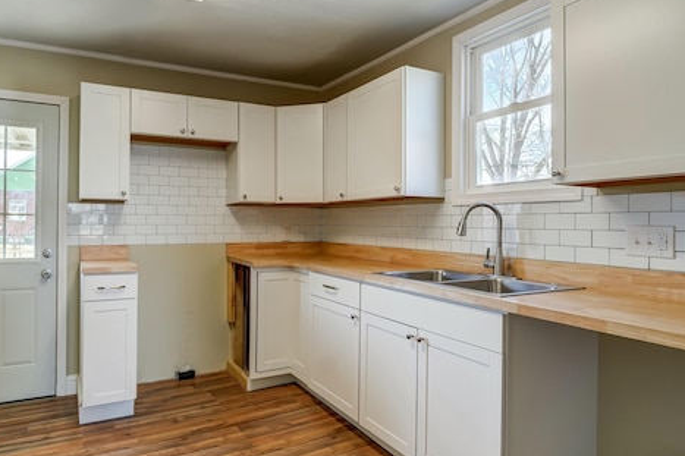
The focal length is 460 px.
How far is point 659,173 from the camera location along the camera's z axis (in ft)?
5.22

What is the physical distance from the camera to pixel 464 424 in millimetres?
1919

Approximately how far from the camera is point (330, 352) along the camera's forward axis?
2842 mm

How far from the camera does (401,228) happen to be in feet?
10.6

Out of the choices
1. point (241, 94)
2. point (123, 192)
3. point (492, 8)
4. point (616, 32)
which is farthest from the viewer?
point (241, 94)

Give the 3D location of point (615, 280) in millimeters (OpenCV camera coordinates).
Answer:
(1126, 218, 1995)

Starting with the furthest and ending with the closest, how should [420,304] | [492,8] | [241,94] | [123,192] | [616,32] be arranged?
[241,94] > [123,192] > [492,8] > [420,304] > [616,32]

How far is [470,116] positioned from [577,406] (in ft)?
5.27

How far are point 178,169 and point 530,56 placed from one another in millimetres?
2547

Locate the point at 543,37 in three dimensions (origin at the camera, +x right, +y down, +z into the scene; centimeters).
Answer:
(102, -97, 239)

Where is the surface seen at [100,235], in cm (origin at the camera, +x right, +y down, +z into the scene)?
(-178, 5, 325)

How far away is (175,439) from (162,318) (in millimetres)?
1129

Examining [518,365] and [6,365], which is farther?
[6,365]

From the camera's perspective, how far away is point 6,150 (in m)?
2.94

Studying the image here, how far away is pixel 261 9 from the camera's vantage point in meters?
2.61

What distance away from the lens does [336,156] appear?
344 cm

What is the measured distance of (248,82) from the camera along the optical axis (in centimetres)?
385

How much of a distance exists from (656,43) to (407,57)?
1.78 m

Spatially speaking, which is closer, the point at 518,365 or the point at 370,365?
the point at 518,365

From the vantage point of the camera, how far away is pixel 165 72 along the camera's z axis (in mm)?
3474

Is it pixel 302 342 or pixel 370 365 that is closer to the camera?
pixel 370 365

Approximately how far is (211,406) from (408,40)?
2767 mm

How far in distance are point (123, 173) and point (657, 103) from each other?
294cm
